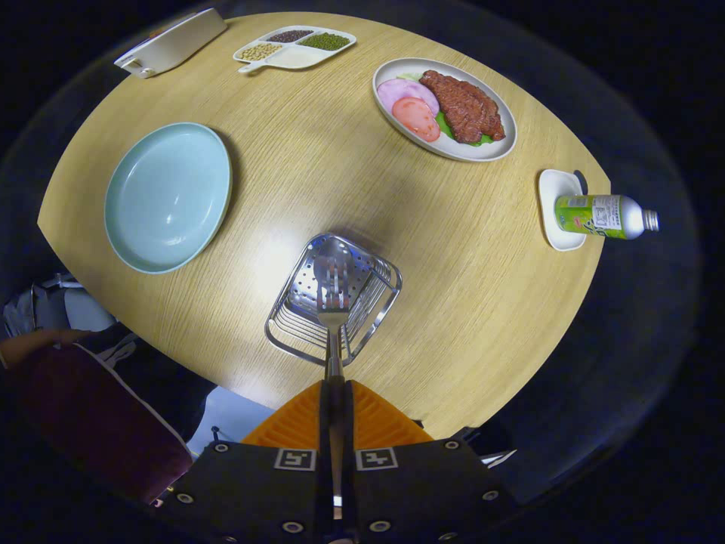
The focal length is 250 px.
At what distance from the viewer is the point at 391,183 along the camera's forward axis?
256mm

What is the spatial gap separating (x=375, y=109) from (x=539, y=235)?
28.9 cm

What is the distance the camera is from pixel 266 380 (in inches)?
11.04

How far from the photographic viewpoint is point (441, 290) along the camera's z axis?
28.4 cm

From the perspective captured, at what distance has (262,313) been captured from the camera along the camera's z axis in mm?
265

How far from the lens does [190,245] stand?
0.230 meters

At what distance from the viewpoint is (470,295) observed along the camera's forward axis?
290mm

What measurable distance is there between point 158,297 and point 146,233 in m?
0.097

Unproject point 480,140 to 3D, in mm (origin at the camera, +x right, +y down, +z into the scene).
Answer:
(148, -183, 234)

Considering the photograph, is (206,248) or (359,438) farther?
(206,248)

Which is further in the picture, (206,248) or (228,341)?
(228,341)

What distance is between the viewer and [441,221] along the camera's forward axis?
26.9cm

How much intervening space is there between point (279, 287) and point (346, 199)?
13.2 cm

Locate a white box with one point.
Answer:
[171, 41]

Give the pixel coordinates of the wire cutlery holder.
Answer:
(368, 320)

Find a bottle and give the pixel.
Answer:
[603, 216]

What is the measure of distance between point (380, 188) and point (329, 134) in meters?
0.094

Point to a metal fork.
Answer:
(334, 302)

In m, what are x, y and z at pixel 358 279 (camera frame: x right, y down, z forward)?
(-0.004, 0.008, 0.254)

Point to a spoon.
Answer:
[327,270]

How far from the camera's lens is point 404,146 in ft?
0.818

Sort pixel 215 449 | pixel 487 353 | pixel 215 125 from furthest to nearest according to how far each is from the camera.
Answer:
pixel 487 353 > pixel 215 125 > pixel 215 449

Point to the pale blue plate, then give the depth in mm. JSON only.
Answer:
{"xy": [168, 197], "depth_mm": 215}
